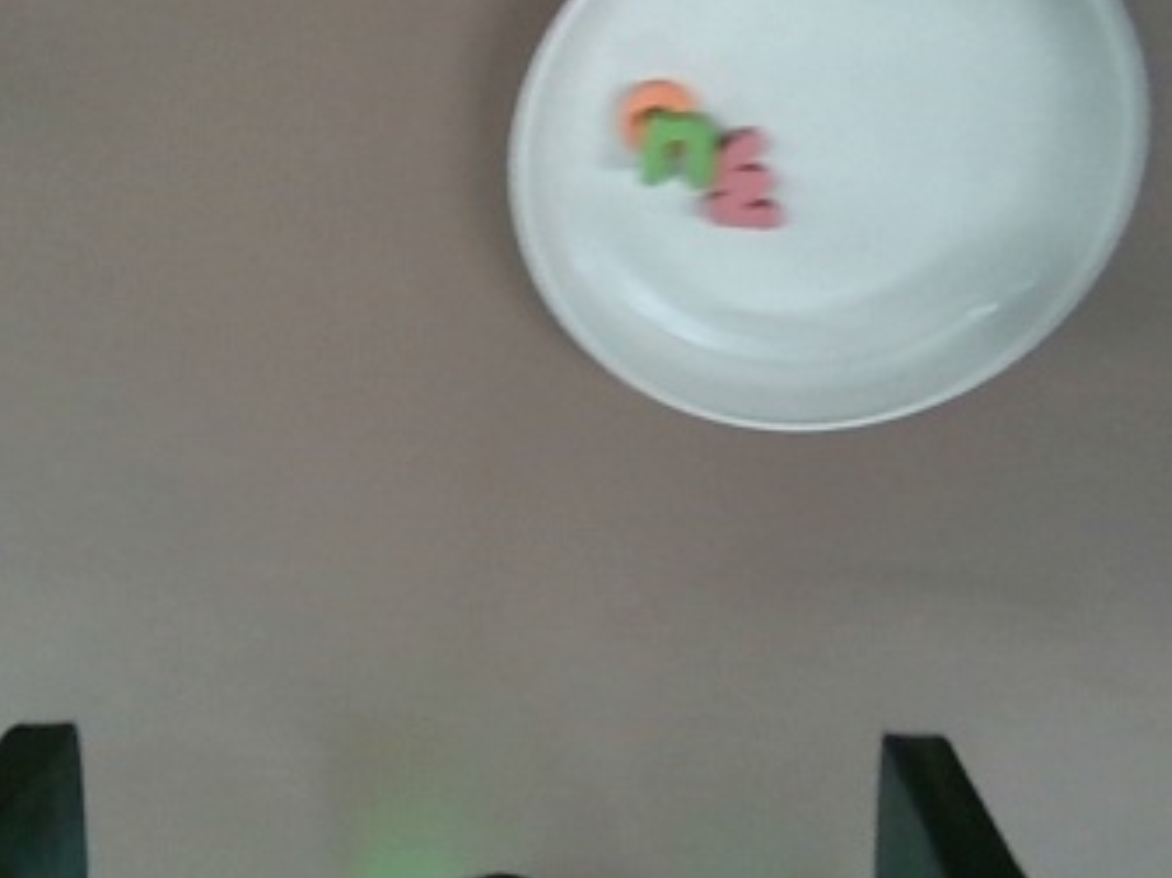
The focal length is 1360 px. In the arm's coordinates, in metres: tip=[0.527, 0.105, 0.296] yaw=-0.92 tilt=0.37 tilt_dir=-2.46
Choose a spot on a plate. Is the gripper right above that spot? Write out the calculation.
Plate: pixel (928, 54)
Going straight down, the gripper lands at: (525, 21)
Offset right in the picture ≈ 0.128 m
Offset up in the picture ≈ -0.011 m
Picture right, in the arm's axes = (cos(yaw), sin(yaw)) = (cos(-0.92), sin(-0.92)) = (0.606, -0.796)
Picture up, in the arm's axes = (-sin(yaw), cos(yaw)) = (0.796, 0.606)
Move = offset right · picture right + offset up · picture up = 0.128 · (0.606, -0.796) + (-0.011) · (0.796, 0.606) = (0.069, -0.109) m
New position = tip + move = (0.527, 0.105) + (0.069, -0.109) = (0.596, -0.004) m
Distance to move = √(0.069² + (-0.109)²) = 0.129 m
Lined up (within 0.02 m)? 0.129 ≥ 0.02, so no
